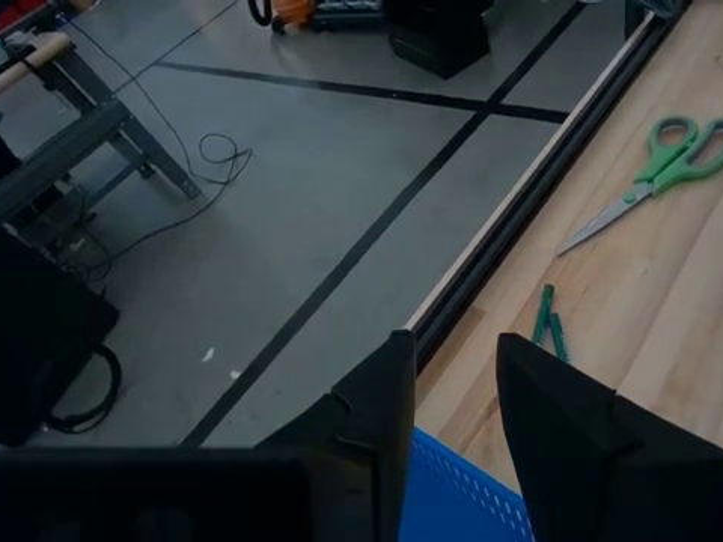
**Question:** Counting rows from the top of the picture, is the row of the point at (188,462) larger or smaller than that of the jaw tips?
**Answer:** Larger.

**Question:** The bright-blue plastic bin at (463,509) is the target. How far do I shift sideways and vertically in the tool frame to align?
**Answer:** 1.6 cm right, then 18.7 cm down.

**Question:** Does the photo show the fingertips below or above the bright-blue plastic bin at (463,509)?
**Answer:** Above.

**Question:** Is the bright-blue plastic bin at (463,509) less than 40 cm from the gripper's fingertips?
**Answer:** Yes.

